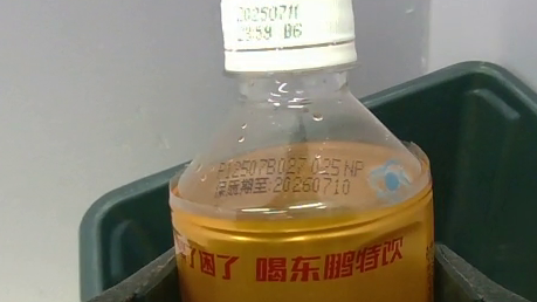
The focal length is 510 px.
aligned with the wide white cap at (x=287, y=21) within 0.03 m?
No.
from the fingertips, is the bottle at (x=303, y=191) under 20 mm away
No.
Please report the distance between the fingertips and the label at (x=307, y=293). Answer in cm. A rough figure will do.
Roughly 4 cm.
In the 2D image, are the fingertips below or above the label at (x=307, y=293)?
Above.
